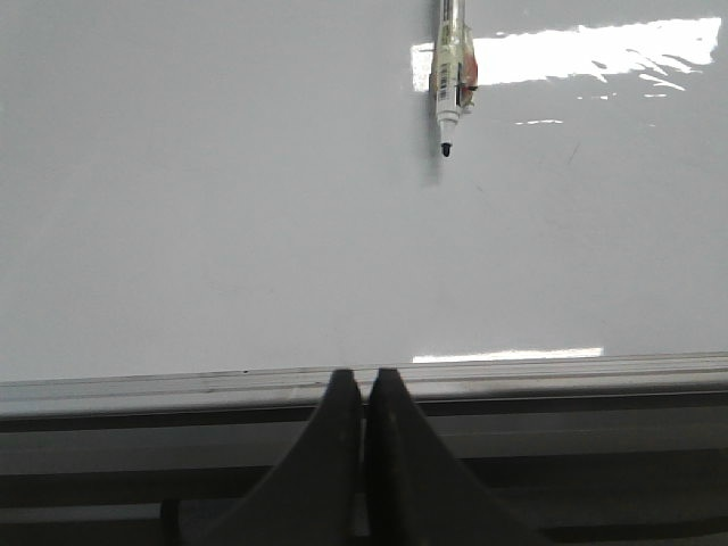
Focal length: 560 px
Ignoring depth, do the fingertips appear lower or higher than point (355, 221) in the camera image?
lower
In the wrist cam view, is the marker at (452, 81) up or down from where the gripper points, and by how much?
4.8 cm up
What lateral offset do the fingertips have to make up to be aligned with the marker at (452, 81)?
5.6 cm right
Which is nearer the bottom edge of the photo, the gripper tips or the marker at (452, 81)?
the gripper tips
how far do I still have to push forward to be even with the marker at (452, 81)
approximately 25.3 cm
